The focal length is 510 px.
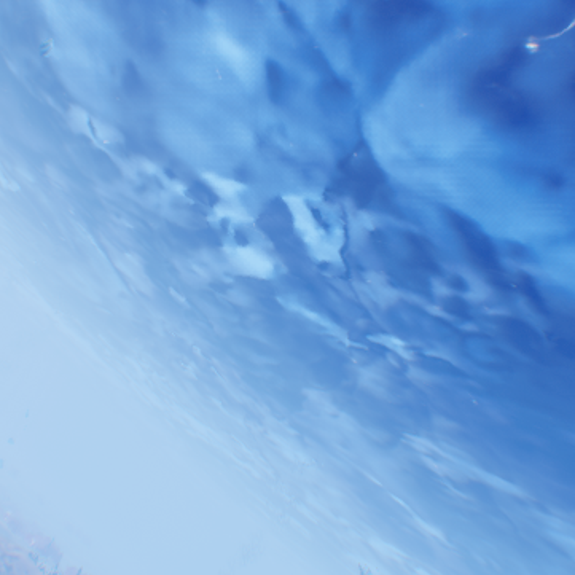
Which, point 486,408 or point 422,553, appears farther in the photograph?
point 422,553

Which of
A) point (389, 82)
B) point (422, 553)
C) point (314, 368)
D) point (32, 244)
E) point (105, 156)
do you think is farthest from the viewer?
point (32, 244)

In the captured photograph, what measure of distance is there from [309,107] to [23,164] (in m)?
19.3

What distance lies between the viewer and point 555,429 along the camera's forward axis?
1236 centimetres

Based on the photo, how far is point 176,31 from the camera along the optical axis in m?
9.95

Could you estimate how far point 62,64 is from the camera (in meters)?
13.9

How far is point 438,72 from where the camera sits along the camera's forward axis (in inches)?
289

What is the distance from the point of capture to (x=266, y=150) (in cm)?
1112

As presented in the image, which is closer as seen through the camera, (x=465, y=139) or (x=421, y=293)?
(x=465, y=139)

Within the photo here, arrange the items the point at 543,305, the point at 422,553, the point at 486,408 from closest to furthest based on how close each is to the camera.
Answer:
the point at 543,305 < the point at 486,408 < the point at 422,553

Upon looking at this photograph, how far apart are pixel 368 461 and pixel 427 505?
2.61m

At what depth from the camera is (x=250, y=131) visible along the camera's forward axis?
1095 cm

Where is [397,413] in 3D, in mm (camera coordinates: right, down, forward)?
(3372, 3808, 17024)

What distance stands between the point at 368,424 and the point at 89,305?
82.7ft

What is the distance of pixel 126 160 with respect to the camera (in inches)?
624

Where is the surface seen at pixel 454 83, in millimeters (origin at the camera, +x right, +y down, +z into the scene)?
(2430, -3021, 7327)

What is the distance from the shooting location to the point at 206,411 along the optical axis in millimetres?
37020

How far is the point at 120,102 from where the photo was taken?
530 inches

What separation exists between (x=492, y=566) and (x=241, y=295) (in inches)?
567

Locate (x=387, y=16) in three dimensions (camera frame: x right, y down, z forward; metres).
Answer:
(1.45, -3.98, 7.10)

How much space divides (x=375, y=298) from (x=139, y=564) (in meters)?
77.8

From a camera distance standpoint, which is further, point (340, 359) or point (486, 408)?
point (340, 359)

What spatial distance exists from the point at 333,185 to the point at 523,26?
196 inches
